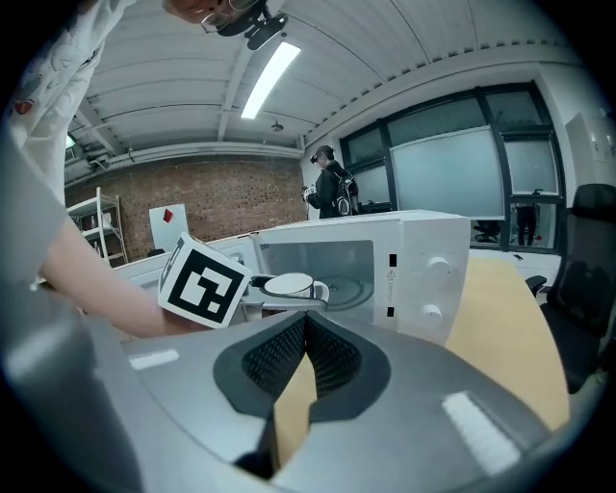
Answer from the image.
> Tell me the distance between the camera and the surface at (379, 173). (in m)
Somewhere near 2.25 m.
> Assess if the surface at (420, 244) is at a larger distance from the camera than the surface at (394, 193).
No.
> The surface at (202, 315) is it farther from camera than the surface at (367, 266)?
No.
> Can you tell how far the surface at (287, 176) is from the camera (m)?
Close to 3.19 m.
